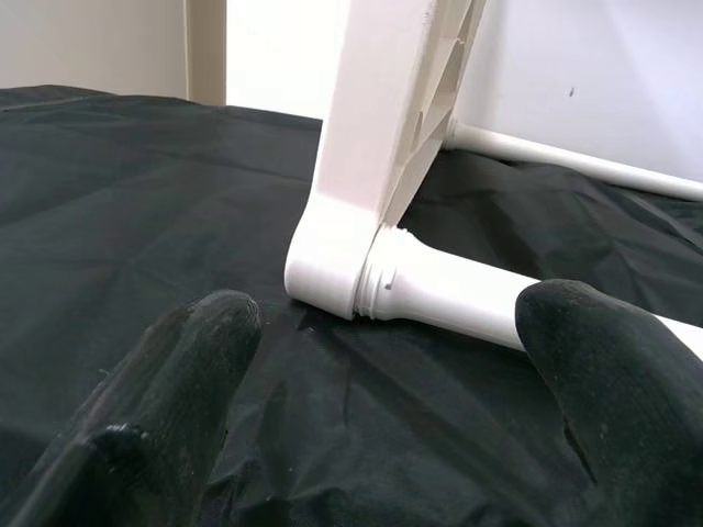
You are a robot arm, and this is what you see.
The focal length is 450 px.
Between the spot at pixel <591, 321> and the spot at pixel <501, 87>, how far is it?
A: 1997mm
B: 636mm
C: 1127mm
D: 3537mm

B

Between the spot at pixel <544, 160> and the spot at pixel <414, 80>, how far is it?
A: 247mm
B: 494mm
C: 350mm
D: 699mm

B

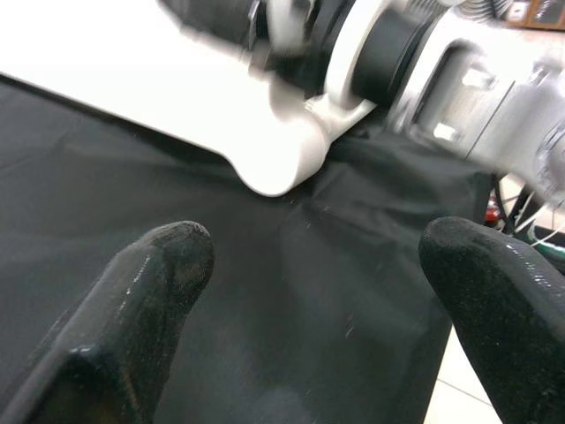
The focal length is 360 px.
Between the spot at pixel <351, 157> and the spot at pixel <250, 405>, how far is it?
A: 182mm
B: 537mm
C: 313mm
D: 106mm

A

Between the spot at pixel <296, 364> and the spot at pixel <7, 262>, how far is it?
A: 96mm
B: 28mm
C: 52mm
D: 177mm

D

